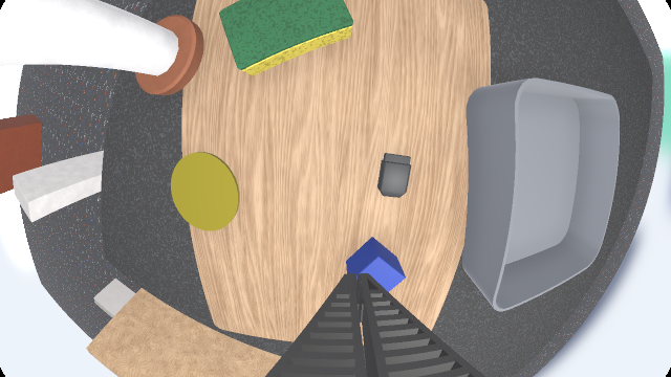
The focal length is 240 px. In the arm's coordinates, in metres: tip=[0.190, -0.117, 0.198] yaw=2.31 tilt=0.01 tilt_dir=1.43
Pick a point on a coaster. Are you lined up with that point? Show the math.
Coaster: at (204, 191)
Where the gripper would land: (347, 214)
Gap right in the image ≈ -0.151 m
Gap up in the image ≈ 0.025 m
Image right, in the arm's axes = (cos(yaw), sin(yaw)) = (cos(2.31), sin(2.31)) = (-0.674, 0.739)
Image up, in the arm's axes = (-sin(yaw), cos(yaw)) = (-0.739, -0.674)
Move = gap right × image right + gap up × image up = -0.151 × (-0.674, 0.739) + 0.025 × (-0.739, -0.674) = (0.083, -0.128) m
Goal = tip + move = (0.190, -0.117) + (0.083, -0.128) = (0.273, -0.245) m
Length of the move = √(0.083² + (-0.128)²) = 0.153 m
Lined up (within 0.02 m)? 0.153 ≥ 0.02, so no
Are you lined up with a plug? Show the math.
Plug: at (394, 175)
Where the gripper would land: (347, 214)
Gap right in the image ≈ 0.042 m
Gap up in the image ≈ 0.043 m
Image right, in the arm's axes = (cos(yaw), sin(yaw)) = (cos(2.31), sin(2.31)) = (-0.674, 0.739)
Image up, in the arm's axes = (-sin(yaw), cos(yaw)) = (-0.739, -0.674)
Move = gap right × image right + gap up × image up = 0.042 × (-0.674, 0.739) + 0.043 × (-0.739, -0.674) = (-0.060, 0.002) m
Goal = tip + move = (0.190, -0.117) + (-0.060, 0.002) = (0.130, -0.115) m
Length of the move = √((-0.060)² + 0.002²) = 0.060 m
Lined up (within 0.02 m)? 0.060 ≥ 0.02, so no
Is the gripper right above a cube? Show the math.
Cube: at (376, 264)
Where the gripper would land: (347, 214)
Gap right in the image ≈ 0.026 m
Gap up in the image ≈ -0.033 m
Image right, in the arm's axes = (cos(yaw), sin(yaw)) = (cos(2.31), sin(2.31)) = (-0.674, 0.739)
Image up, in the arm's axes = (-sin(yaw), cos(yaw)) = (-0.739, -0.674)
Move = gap right × image right + gap up × image up = 0.026 × (-0.674, 0.739) + (-0.033) × (-0.739, -0.674) = (0.007, 0.041) m
Goal = tip + move = (0.190, -0.117) + (0.007, 0.041) = (0.197, -0.076) m
Length of the move = √(0.007² + 0.041²) = 0.042 m
Lined up (within 0.02 m)? 0.042 ≥ 0.02, so no
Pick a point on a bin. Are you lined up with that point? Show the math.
Bin: at (544, 187)
Where the gripper would land: (347, 214)
Gap right in the image ≈ 0.263 m
Gap up in the image ≈ 0.029 m
Image right, in the arm's axes = (cos(yaw), sin(yaw)) = (cos(2.31), sin(2.31)) = (-0.674, 0.739)
Image up, in the arm's axes = (-sin(yaw), cos(yaw)) = (-0.739, -0.674)
Move = gap right × image right + gap up × image up = 0.263 × (-0.674, 0.739) + 0.029 × (-0.739, -0.674) = (-0.199, 0.175) m
Goal = tip + move = (0.190, -0.117) + (-0.199, 0.175) = (-0.009, 0.058) m
Length of the move = √((-0.199)² + 0.175²) = 0.265 m
Lined up (within 0.02 m)? 0.265 ≥ 0.02, so no
